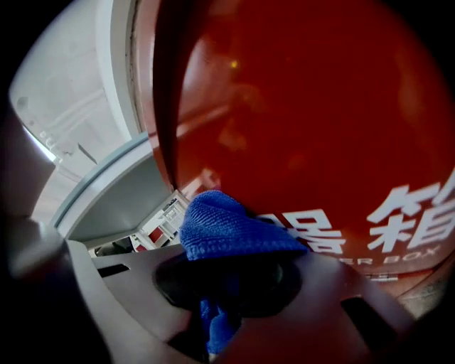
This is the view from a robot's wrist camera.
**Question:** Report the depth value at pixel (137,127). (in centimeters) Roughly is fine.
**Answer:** 86 cm

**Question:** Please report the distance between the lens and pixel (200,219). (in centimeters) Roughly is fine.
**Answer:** 7 cm

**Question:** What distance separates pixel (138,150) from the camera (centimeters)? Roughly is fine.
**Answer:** 29 cm

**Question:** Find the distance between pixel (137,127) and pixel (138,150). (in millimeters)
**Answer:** 995 mm

